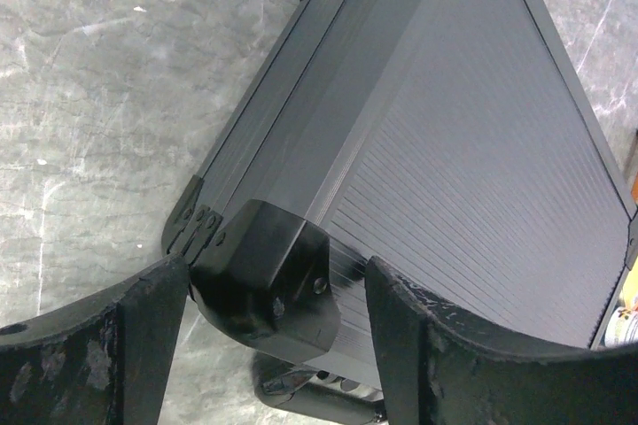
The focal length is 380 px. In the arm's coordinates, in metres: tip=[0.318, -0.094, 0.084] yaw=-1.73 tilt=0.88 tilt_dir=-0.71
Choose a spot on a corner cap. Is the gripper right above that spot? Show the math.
Corner cap: pixel (270, 274)
Where the gripper would land: (275, 259)
Error right in the image ≈ -0.014 m
Error up in the image ≈ 0.002 m
Image right, in the arm's axes = (cos(yaw), sin(yaw)) = (cos(-1.73), sin(-1.73)) = (-0.159, -0.987)
Image up, in the arm's axes = (-sin(yaw), cos(yaw)) = (0.987, -0.159)
Move = error right × image right + error up × image up = -0.014 × (-0.159, -0.987) + 0.002 × (0.987, -0.159) = (0.004, 0.013) m
Goal = tip + move = (0.318, -0.094) + (0.004, 0.013) = (0.322, -0.081) m
Length of the move = √(0.004² + 0.013²) = 0.014 m
Lined up (within 0.02 m)? 0.014 < 0.02, so yes
